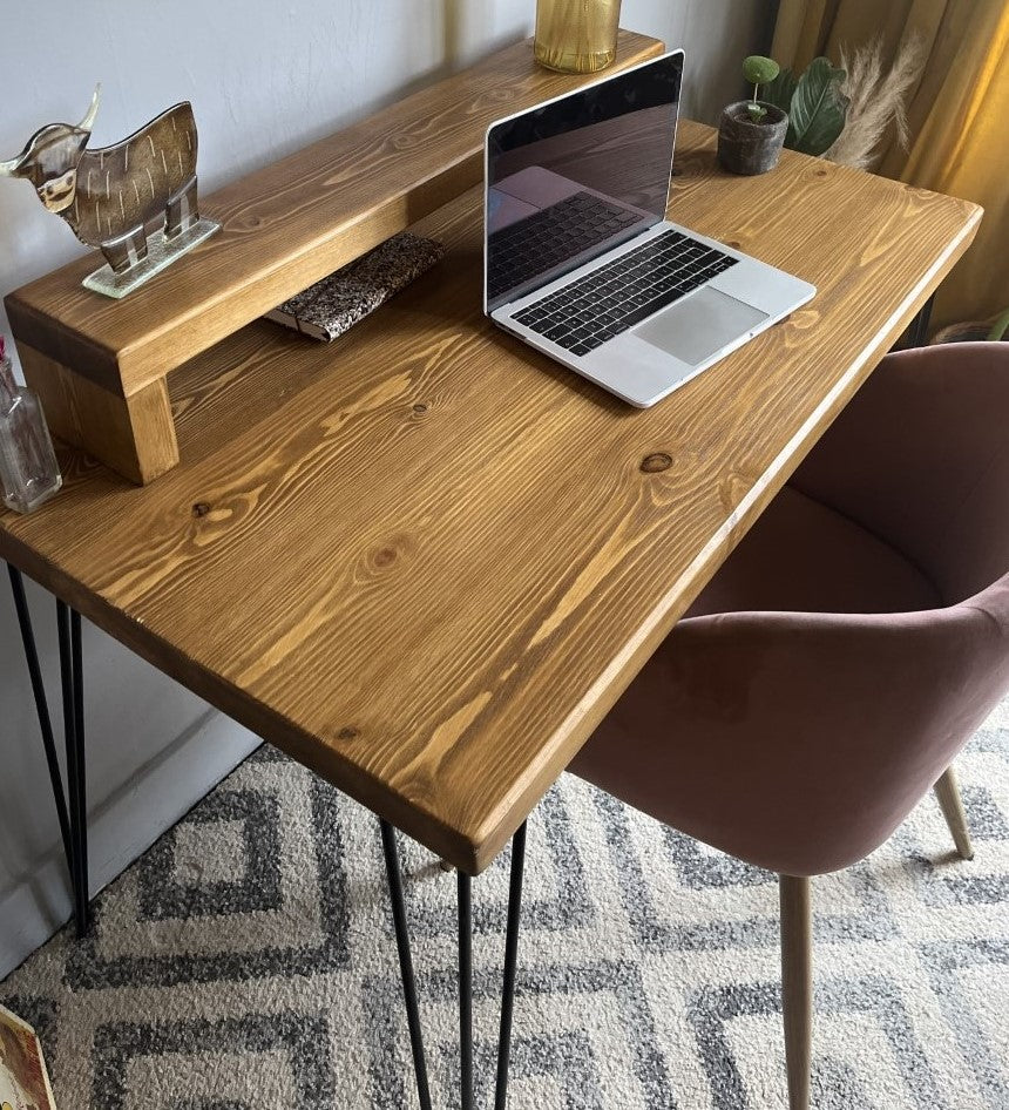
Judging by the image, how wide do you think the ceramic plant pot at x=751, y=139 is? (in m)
0.10m.
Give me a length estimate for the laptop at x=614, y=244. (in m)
0.35m.
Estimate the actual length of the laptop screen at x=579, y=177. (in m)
0.36m.
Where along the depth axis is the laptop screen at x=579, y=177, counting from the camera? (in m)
1.96m.
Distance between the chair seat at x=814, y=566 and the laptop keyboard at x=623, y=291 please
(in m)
0.42m.
